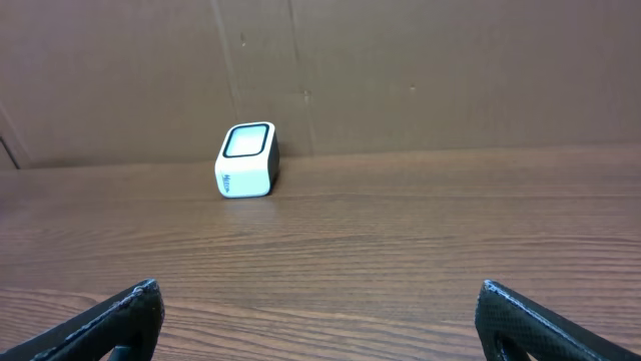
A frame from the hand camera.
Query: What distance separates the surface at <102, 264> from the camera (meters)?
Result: Close to 0.43 m.
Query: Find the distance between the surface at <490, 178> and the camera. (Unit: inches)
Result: The camera is 19 in from the surface at <490, 178>.
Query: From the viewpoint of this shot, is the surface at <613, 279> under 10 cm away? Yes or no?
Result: no
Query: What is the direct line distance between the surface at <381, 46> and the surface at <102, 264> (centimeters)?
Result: Around 53 cm.
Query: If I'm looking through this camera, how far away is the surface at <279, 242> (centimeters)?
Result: I'd estimate 42 cm.
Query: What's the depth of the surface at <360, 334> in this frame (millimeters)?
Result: About 285 mm from the camera.
